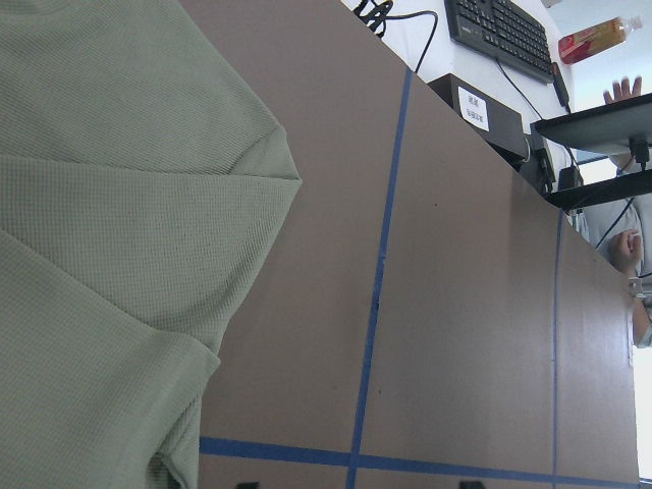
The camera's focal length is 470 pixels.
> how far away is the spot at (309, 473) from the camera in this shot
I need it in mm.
The camera is separated from the spot at (309, 473) by 348 millimetres.
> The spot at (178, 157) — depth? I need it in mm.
The distance between the lens and the spot at (178, 157) is 310 millimetres.
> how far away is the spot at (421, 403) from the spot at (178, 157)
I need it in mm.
Straight-line distance, the spot at (178, 157) to the spot at (421, 403): 313 millimetres.
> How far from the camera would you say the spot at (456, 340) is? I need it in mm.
The z-distance from the camera to the spot at (456, 340) is 511 millimetres.
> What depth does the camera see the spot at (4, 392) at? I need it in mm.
The spot at (4, 392) has a depth from the camera of 223 millimetres.
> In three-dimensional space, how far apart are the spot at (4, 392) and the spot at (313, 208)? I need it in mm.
distance from the spot at (4, 392) to the spot at (313, 208) is roughly 241 millimetres
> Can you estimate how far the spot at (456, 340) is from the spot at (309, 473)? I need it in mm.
Taking depth into account, the spot at (309, 473) and the spot at (456, 340) are 233 millimetres apart.
